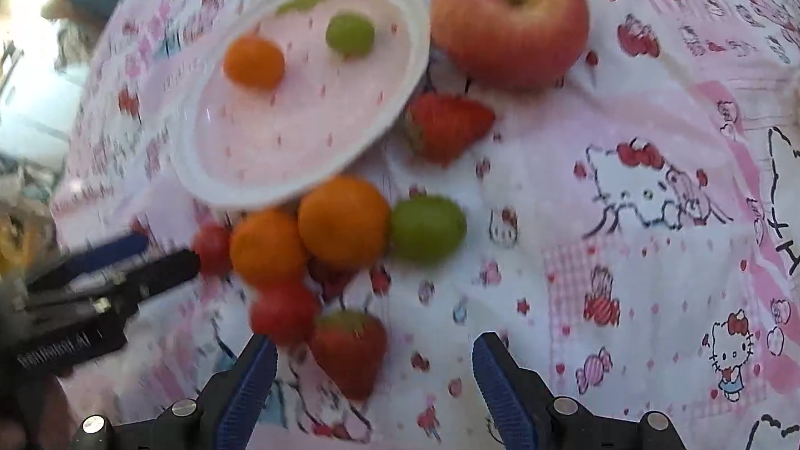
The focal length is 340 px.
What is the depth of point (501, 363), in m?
0.09
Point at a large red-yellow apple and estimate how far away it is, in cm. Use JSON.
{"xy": [508, 14], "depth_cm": 11.3}
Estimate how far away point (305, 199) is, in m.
0.15
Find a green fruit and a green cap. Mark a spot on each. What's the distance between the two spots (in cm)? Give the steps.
Green fruit: at (428, 226), depth ≈ 13.7 cm
Green cap: at (348, 322), depth ≈ 13.7 cm
Offset in the image plane ≈ 5.0 cm
Depth offset = 13.7 − 13.7 = 0.0 cm
Distance = √(offset in the image plane² + depth offset²) = √(5.0² + 0.0²) = 5.0 cm
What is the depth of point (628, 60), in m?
0.12
